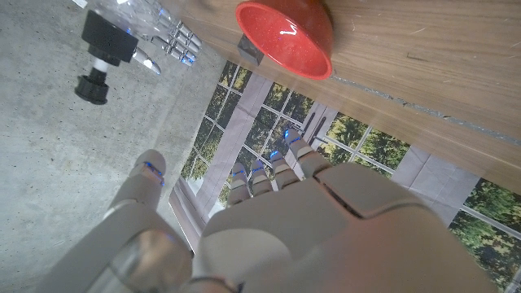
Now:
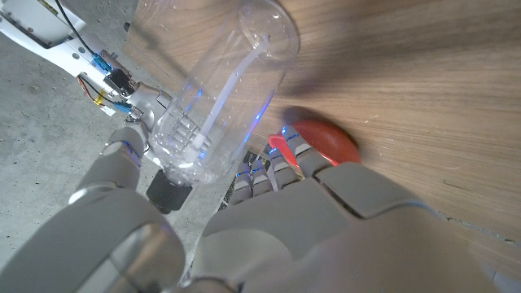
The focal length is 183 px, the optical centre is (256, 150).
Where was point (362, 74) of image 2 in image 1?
out of view
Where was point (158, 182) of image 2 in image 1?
[90, 23]
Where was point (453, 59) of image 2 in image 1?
out of view
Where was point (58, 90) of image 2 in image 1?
out of view
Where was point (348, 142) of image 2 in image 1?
[320, 11]
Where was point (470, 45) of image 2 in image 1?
out of view
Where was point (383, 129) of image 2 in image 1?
out of view
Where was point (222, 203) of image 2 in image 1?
[204, 118]
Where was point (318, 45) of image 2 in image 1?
out of view
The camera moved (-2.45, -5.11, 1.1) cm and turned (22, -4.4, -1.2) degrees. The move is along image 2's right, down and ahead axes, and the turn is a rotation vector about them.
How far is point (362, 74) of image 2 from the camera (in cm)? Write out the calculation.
Same point in image 1: out of view, so can't triangulate
Depth by eye: about 15.8 cm
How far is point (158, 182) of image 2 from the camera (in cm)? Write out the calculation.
Same point in image 1: (90, 23)
Lens distortion: small, but non-square pixels can throw off triangulation
Depth by eye: about 14.3 cm
